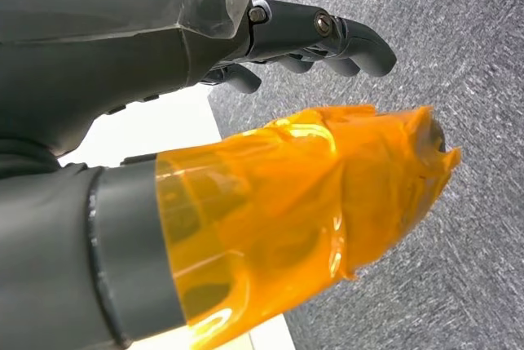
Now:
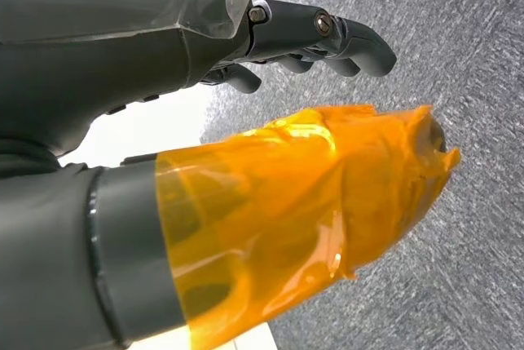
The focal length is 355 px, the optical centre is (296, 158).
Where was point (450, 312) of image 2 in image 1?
[454, 283]
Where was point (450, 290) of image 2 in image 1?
[456, 262]
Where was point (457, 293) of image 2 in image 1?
[464, 265]
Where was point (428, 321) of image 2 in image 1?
[431, 290]
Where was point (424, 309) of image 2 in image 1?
[428, 279]
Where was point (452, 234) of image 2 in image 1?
[464, 207]
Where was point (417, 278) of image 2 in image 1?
[424, 248]
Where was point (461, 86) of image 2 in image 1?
[488, 52]
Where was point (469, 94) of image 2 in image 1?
[496, 62]
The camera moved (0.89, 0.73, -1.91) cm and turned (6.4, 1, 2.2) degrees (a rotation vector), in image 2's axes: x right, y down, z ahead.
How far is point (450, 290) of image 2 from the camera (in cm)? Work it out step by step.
Same point in image 1: (456, 262)
Lens distortion: small
Corrected for the turn = (456, 262) rotated by (-6.4, -1, -2.2) degrees = (459, 299)
Shift in x = 459 - 450 = 9 px, too small to triangulate
Depth ≈ 60.0 cm
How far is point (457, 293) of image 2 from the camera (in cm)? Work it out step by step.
Same point in image 1: (464, 265)
Lens distortion: small
Corrected for the turn = (464, 265) rotated by (-6.4, -1, -2.2) degrees = (468, 302)
Shift in x = 468 - 457 = 11 px
Pixels from centre = 468 - 296 = 172 px
Depth = (focal length · move right - pixels from centre · move ahead) / shift = (355 · 0.89 - 172 · (-1.91)) / 11 = (315.95 - (-328.52)) / 11 = 644.47 / 11 = 58.6 cm
